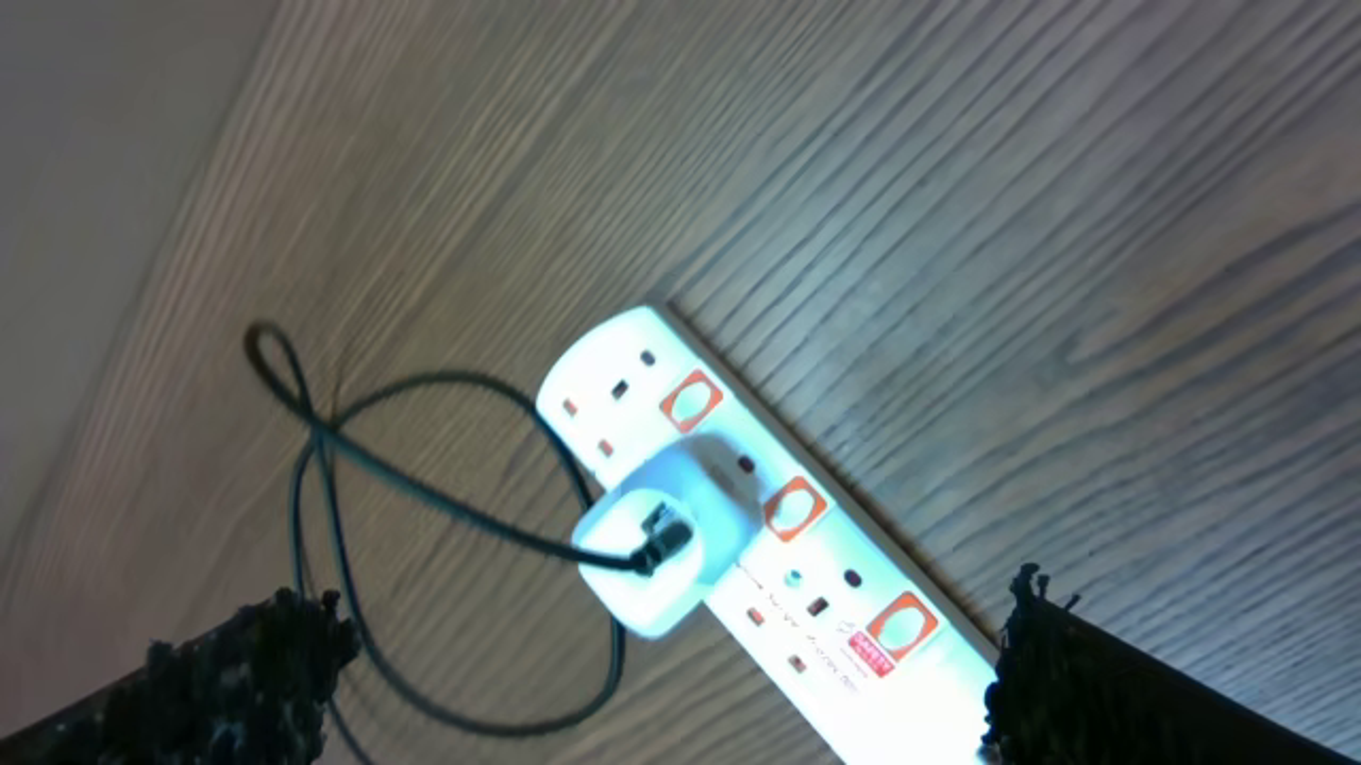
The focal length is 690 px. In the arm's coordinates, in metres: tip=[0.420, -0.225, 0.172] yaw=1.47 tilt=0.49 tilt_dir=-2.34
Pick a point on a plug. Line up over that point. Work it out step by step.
Plug: at (673, 513)
Going straight down, the gripper lands at: (863, 415)
Gap right in the picture ≈ -0.053 m
Gap up in the picture ≈ -0.026 m
Picture right, in the arm's axes = (cos(yaw), sin(yaw)) = (cos(1.47), sin(1.47)) = (0.101, 0.995)
Picture up, in the arm's axes = (-sin(yaw), cos(yaw)) = (-0.995, 0.101)
Move = gap right * picture right + gap up * picture up = -0.053 * (0.101, 0.995) + (-0.026) * (-0.995, 0.101) = (0.021, -0.055) m
Goal = tip + move = (0.420, -0.225) + (0.021, -0.055) = (0.441, -0.280) m
Distance to move = sqrt(0.021^2 + (-0.055)^2) = 0.059 m
Lined up already (within 0.02 m)? 0.059 >= 0.02, so no
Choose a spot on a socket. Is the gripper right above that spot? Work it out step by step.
Socket: at (847, 625)
Going straight down, the gripper lands at: (863, 415)
Gap right in the picture ≈ 0.001 m
Gap up in the picture ≈ -0.071 m
Picture right, in the arm's axes = (cos(yaw), sin(yaw)) = (cos(1.47), sin(1.47)) = (0.101, 0.995)
Picture up, in the arm's axes = (-sin(yaw), cos(yaw)) = (-0.995, 0.101)
Move = gap right * picture right + gap up * picture up = 0.001 * (0.101, 0.995) + (-0.071) * (-0.995, 0.101) = (0.071, -0.006) m
Goal = tip + move = (0.420, -0.225) + (0.071, -0.006) = (0.491, -0.231) m
Distance to move = sqrt(0.071^2 + (-0.006)^2) = 0.071 m
Lined up (within 0.02 m)? 0.071 >= 0.02, so no
